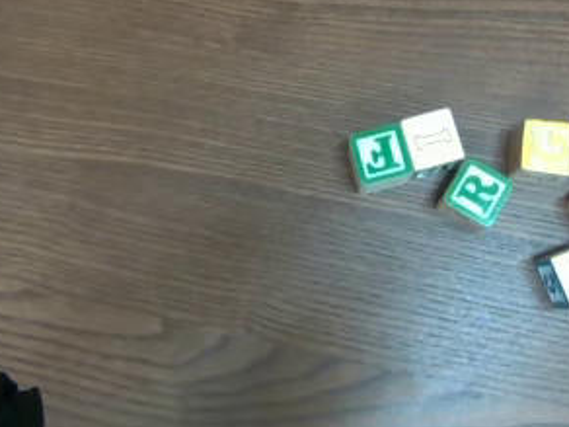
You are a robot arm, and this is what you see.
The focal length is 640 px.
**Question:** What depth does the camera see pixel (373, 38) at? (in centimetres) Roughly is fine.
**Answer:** 39

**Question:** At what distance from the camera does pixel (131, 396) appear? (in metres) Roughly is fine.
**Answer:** 0.37

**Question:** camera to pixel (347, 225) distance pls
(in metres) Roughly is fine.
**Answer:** 0.38

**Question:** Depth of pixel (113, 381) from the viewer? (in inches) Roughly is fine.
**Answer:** 15

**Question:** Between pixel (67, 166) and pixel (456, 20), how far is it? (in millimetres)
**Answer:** 260

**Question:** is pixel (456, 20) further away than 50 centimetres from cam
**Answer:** no

